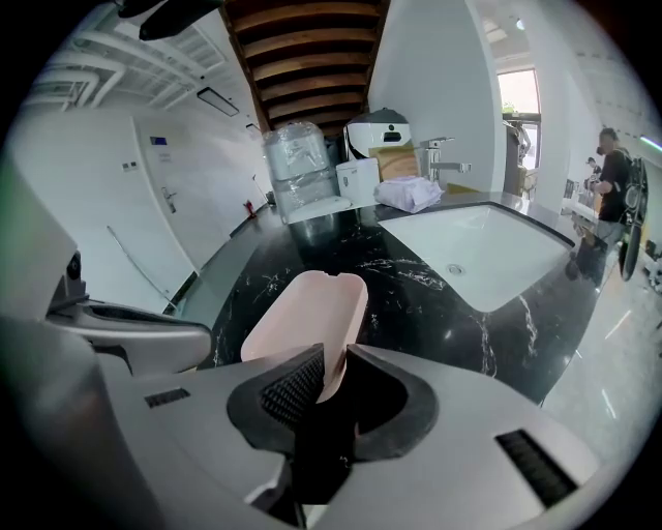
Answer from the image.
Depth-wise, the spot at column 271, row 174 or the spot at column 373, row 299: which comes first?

the spot at column 373, row 299

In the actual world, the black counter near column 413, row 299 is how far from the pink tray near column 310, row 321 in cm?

around 10 centimeters

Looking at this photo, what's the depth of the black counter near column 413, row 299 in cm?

around 15 centimeters

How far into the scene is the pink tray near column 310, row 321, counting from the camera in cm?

around 14 centimeters

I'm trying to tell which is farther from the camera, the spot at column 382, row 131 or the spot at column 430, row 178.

the spot at column 382, row 131

